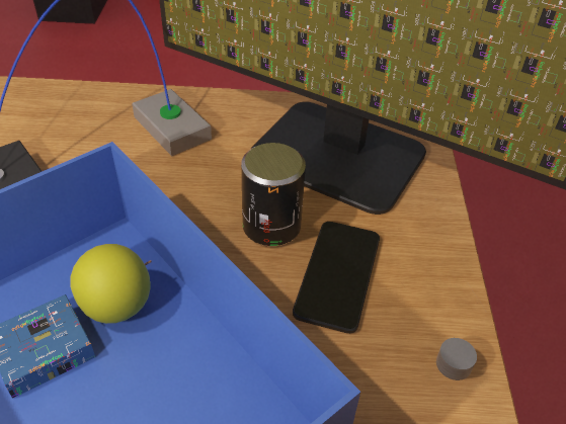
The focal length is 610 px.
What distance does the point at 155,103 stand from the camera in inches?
35.70

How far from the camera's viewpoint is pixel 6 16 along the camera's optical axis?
8.070ft

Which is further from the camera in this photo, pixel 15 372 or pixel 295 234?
pixel 295 234

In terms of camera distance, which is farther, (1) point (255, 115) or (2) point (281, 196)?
(1) point (255, 115)

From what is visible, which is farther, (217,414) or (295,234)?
(295,234)

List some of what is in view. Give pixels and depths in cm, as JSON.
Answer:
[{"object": "phone", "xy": [337, 277], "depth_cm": 71.5}, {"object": "cylinder", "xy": [456, 358], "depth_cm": 62.8}, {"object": "monitor", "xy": [408, 58], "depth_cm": 72.0}, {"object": "box", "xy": [38, 345], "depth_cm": 61.5}]

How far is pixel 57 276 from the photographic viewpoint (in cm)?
71.0

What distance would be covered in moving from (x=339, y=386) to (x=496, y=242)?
129.8 cm

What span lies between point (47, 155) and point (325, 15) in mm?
432

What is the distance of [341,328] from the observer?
667 millimetres

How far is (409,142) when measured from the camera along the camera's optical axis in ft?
2.93

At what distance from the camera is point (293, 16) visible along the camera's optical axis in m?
0.77

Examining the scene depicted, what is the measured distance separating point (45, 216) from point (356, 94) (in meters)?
0.41

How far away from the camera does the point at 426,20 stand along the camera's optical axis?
0.68m

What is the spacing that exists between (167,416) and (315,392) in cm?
15.2

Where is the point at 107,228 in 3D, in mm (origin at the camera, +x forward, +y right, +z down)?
(765, -218, 20)

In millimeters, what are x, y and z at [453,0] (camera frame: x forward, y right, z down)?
(649, 182, -226)

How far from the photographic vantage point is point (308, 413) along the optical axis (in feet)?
1.93
